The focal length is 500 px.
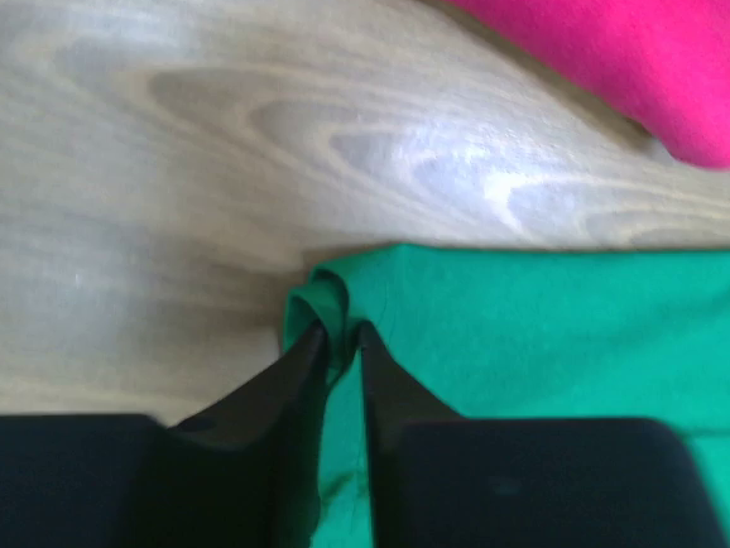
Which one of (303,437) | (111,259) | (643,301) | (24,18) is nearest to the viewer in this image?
(303,437)

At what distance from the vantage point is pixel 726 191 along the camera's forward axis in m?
0.19

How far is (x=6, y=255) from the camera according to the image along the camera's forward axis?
0.13 m

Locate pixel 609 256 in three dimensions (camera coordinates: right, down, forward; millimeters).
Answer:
(91, -6, 183)

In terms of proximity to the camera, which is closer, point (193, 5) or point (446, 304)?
point (193, 5)

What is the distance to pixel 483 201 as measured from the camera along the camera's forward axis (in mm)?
162

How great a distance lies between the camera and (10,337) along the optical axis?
5.33 inches

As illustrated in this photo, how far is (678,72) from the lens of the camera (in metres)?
0.13

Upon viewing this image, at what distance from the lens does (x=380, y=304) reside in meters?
0.16

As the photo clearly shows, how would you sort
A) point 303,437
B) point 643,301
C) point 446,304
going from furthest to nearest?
point 643,301, point 446,304, point 303,437

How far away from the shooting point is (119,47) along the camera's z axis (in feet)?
0.40

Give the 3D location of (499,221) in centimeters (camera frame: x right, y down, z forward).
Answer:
(4.5, -1.8, 16.6)

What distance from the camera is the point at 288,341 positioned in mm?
156

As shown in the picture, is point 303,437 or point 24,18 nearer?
point 303,437

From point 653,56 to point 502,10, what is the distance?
0.04 meters

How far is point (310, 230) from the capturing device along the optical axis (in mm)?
149

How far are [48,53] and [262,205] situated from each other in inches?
2.47

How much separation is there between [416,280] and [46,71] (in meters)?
0.12

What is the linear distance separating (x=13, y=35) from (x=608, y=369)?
219 millimetres

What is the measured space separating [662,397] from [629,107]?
0.13 metres

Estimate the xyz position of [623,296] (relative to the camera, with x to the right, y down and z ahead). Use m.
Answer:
(0.099, 0.008, 0.189)

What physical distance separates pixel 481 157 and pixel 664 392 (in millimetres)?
137

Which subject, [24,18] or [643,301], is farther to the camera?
[643,301]
